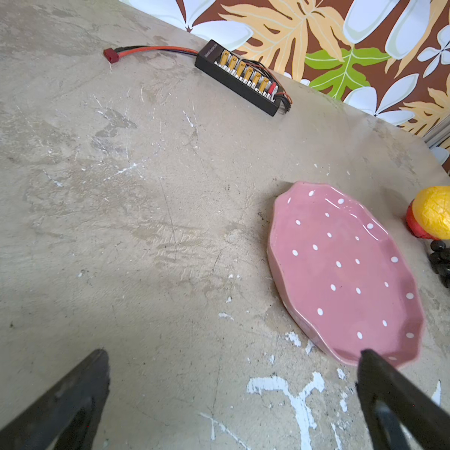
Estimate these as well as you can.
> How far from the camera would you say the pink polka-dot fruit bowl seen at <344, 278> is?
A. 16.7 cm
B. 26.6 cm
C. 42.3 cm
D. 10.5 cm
B. 26.6 cm
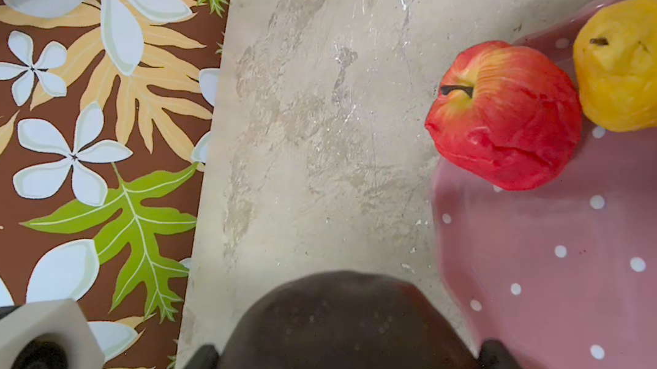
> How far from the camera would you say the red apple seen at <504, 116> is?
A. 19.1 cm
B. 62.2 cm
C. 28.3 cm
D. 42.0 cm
A. 19.1 cm
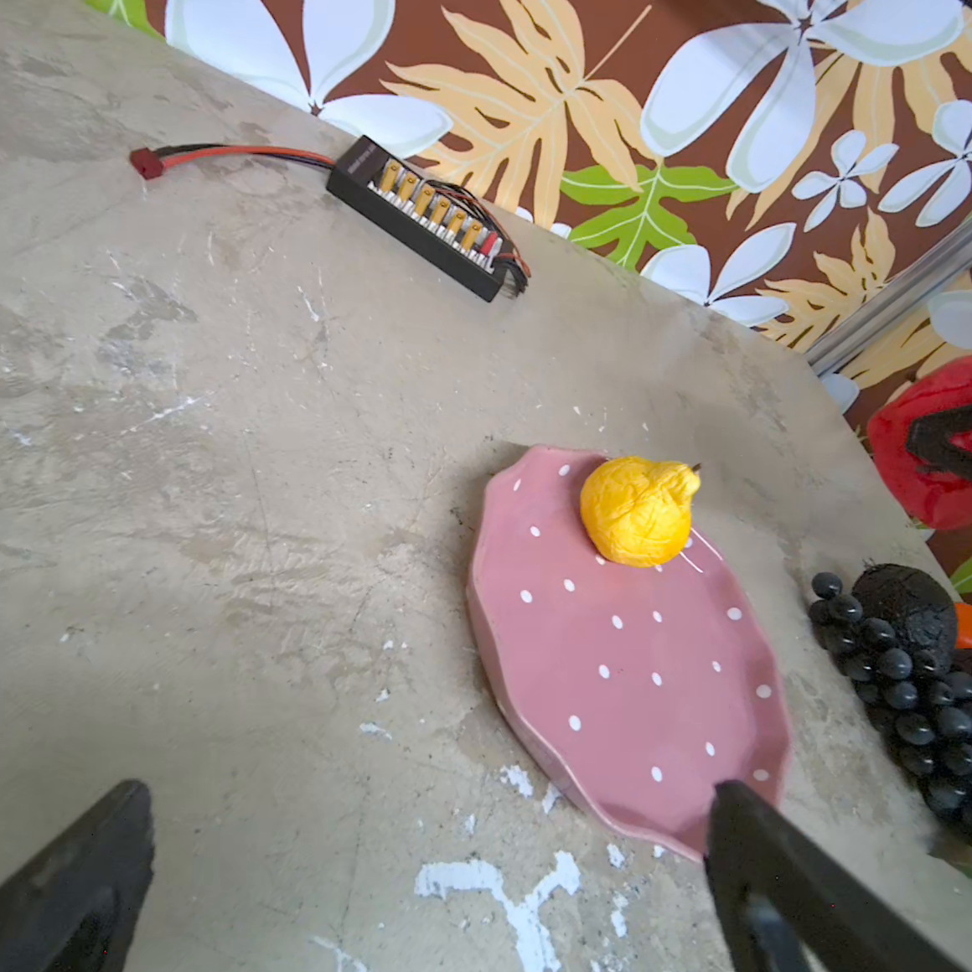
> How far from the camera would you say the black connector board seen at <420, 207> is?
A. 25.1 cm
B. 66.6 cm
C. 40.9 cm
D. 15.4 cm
C. 40.9 cm
